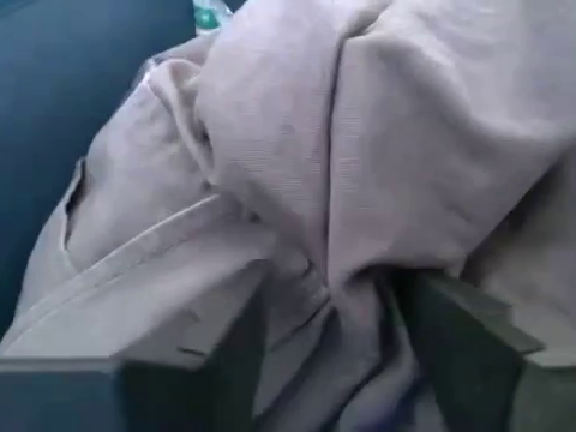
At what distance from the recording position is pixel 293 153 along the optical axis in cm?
9.9

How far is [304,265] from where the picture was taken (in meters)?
0.108

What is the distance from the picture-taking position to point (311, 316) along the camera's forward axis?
0.351ft

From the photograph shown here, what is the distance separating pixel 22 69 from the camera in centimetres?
20.8

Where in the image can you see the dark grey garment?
(331, 288)

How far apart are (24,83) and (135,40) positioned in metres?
0.098

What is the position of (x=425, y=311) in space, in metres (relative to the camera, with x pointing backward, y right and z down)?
(-0.089, 0.032, 0.022)

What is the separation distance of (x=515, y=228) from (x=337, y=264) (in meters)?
0.060

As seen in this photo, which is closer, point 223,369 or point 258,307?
point 223,369

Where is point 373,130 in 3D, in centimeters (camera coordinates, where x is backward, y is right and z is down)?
(-9.1, 2.0, -2.0)

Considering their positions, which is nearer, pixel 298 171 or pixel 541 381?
pixel 541 381

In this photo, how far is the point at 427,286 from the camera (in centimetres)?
8.9

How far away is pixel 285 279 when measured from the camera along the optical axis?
0.108m

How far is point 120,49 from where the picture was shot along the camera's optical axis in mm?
273

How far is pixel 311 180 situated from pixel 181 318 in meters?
0.046

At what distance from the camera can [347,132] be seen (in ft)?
0.303

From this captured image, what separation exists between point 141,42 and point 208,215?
23.3cm

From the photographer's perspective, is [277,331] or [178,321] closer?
[178,321]
